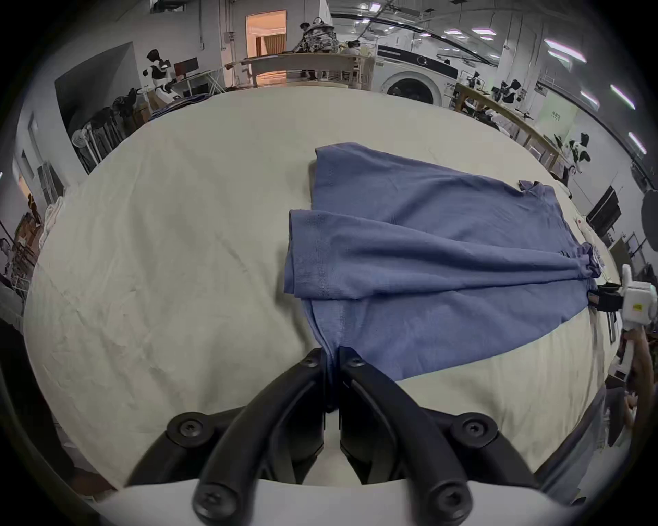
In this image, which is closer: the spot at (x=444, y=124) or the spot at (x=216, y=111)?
the spot at (x=216, y=111)
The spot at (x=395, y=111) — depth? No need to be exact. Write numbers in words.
forty-two centimetres
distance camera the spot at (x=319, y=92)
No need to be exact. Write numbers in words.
forty-nine centimetres
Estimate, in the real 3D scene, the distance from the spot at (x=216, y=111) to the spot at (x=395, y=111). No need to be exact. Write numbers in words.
fifty centimetres
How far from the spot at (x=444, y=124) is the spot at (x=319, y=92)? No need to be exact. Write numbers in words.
forty-two centimetres
